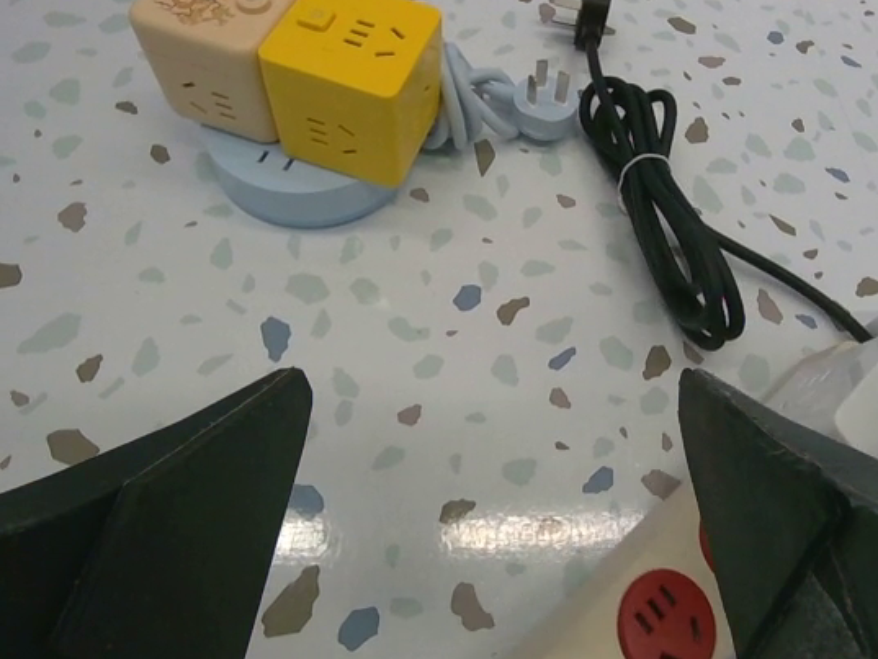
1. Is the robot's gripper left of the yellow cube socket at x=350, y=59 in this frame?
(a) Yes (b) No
b
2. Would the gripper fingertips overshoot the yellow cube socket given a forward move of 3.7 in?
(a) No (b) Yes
a
